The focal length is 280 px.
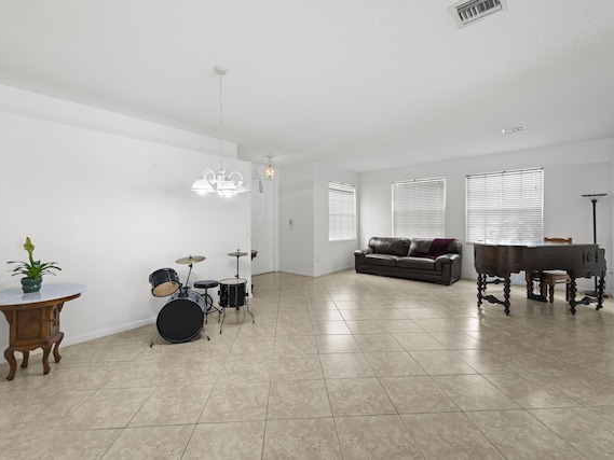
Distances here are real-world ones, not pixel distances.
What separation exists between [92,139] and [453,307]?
5.46m

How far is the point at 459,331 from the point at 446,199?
4164 millimetres

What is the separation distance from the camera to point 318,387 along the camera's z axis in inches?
90.7

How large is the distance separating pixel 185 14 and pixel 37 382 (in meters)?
3.20

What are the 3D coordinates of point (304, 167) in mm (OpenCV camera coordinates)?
(-75, -1546, 6989)

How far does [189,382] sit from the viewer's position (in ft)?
7.68

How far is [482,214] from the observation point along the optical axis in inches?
255

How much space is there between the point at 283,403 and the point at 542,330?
3.36 m

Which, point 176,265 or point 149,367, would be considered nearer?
point 149,367

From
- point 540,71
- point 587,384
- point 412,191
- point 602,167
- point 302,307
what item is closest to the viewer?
point 587,384

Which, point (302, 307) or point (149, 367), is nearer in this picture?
point (149, 367)

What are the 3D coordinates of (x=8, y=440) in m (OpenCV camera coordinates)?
(-1.86, 1.31, 1.67)

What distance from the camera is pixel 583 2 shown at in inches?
78.6

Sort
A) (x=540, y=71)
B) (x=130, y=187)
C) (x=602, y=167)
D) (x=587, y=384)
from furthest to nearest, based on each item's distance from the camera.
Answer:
(x=602, y=167) → (x=130, y=187) → (x=540, y=71) → (x=587, y=384)

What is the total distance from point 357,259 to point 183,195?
15.4 ft

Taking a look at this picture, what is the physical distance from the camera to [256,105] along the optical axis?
352 centimetres

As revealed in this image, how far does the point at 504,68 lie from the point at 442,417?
10.1 feet

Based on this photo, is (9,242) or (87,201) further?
(87,201)

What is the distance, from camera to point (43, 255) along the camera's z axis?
9.31 ft

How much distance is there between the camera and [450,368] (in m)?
2.62

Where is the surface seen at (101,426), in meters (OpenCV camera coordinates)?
(-1.36, 1.30, 1.81)

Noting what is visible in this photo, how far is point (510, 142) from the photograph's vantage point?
17.5 ft

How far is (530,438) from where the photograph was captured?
1.78m
